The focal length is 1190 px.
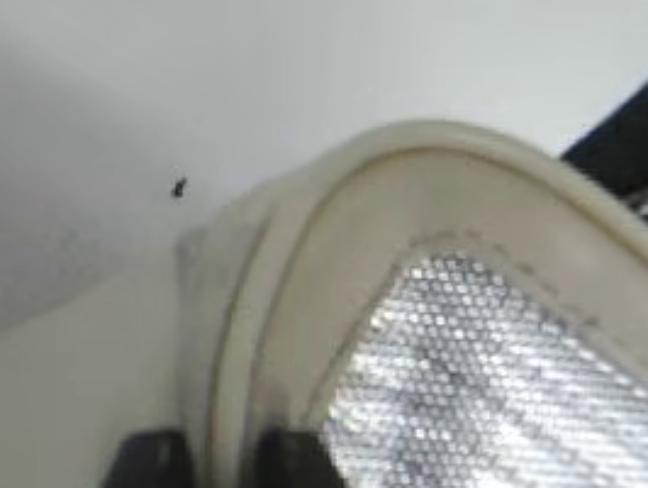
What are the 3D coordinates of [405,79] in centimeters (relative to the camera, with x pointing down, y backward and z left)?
(-4.1, -29.8, -2.0)

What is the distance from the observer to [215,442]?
0.109 metres

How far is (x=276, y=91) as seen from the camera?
28.0 cm

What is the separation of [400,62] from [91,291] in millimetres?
100

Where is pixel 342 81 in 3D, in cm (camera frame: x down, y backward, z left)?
(-3.9, -28.9, -0.4)

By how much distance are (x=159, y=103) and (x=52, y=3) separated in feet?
0.106

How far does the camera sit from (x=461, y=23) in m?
0.308

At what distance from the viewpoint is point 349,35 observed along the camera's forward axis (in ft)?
0.960

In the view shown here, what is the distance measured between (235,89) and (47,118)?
0.150ft

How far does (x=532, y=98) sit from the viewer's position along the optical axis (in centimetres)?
31.4

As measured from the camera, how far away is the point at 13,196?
0.809 ft

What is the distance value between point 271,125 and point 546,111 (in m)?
0.079

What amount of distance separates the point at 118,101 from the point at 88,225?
0.029m

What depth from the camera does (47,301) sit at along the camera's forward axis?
246mm

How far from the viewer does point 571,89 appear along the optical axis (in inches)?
12.63

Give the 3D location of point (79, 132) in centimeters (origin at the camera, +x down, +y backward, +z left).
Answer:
(-2.4, -25.6, 5.3)

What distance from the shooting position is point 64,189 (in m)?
0.252
